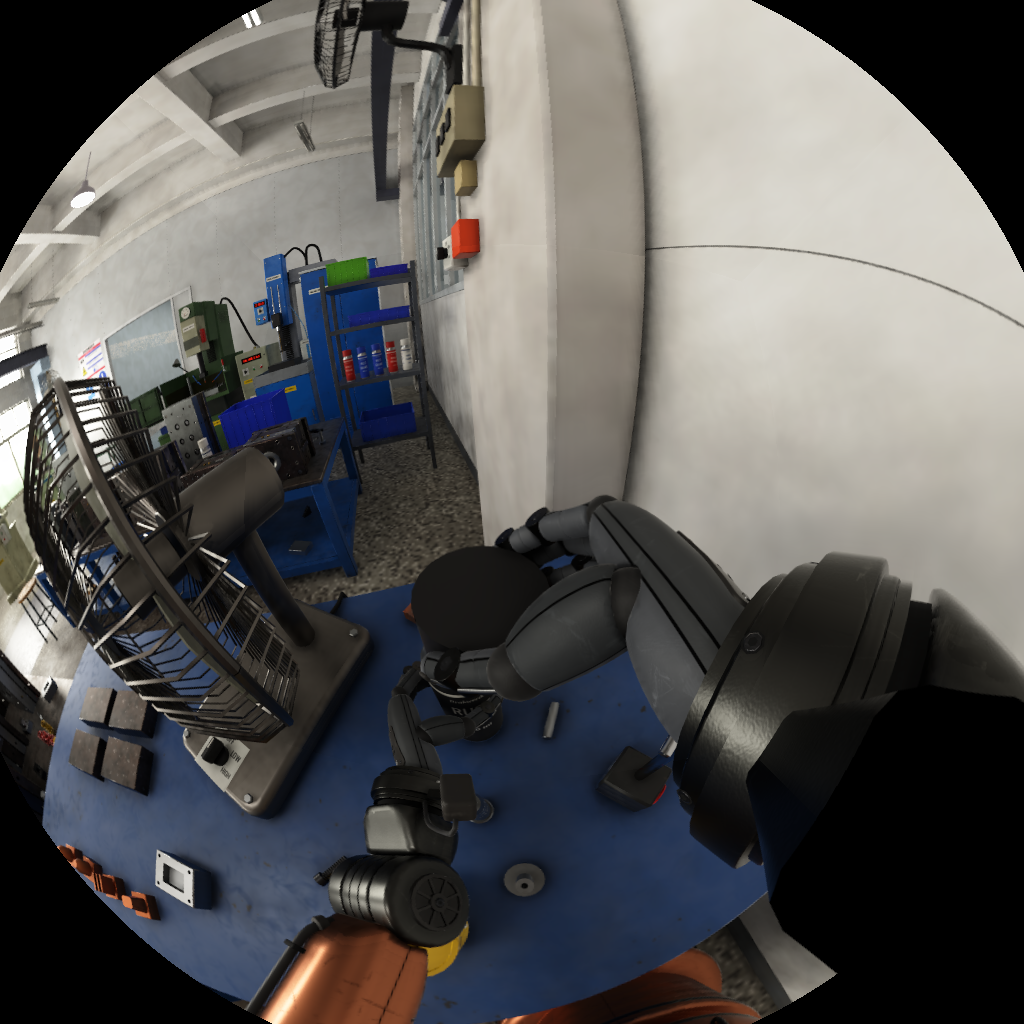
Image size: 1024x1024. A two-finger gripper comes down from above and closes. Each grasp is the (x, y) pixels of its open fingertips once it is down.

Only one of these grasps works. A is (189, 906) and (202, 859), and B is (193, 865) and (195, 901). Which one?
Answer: A

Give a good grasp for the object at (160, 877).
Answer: [[192, 856], [197, 911]]

